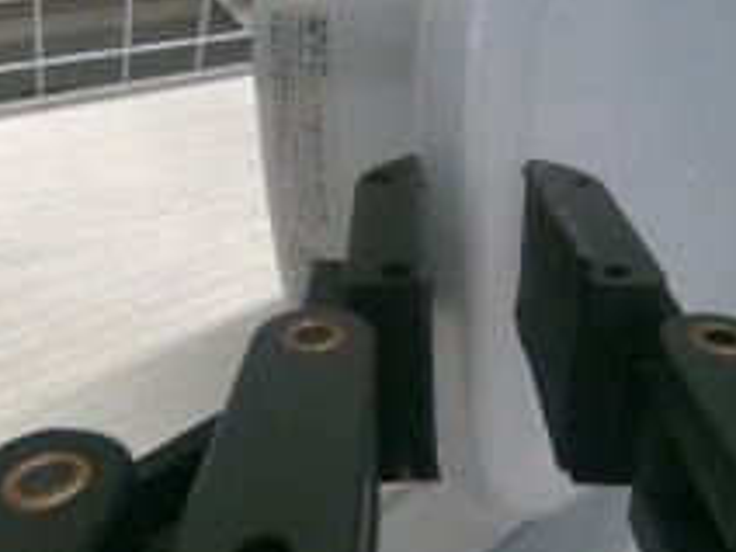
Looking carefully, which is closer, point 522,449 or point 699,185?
point 522,449

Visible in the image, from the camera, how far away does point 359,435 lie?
6.3 centimetres

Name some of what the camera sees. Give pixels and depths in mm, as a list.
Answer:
- box [626,88]: 155 mm

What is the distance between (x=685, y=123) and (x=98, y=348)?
32.4 cm

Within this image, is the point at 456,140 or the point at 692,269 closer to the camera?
the point at 456,140

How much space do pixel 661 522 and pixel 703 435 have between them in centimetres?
1.8

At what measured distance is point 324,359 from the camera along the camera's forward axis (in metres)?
0.07

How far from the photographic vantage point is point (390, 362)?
0.09 metres

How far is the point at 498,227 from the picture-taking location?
0.394ft

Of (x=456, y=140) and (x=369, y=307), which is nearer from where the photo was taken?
(x=369, y=307)

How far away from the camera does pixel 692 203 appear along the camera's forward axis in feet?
0.58

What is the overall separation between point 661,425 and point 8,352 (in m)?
0.37

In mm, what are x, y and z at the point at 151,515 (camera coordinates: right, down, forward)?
(-18, 21, 67)

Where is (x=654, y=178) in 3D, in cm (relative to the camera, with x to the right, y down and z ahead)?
(6.7, -2.3, 17.0)

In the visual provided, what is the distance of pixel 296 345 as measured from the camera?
0.08 m

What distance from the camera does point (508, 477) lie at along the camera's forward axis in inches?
5.70

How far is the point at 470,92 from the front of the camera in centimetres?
11.3

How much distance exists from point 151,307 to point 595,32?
0.34 meters
